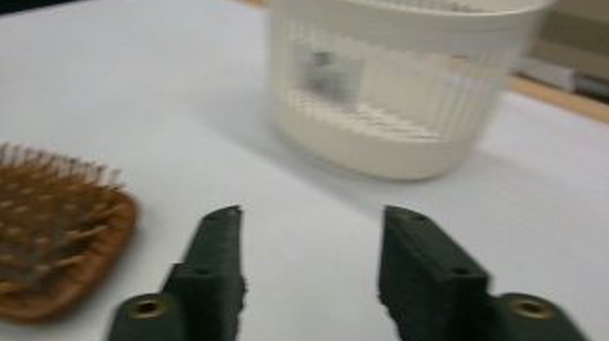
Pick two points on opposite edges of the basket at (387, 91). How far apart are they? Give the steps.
Real size: about 14.0 cm
Edge pixels: (268, 83), (507, 83)
Apparent size = 507 - 268 = 239 px
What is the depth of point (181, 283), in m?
0.074
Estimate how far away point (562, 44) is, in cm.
116.4
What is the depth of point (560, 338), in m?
0.060
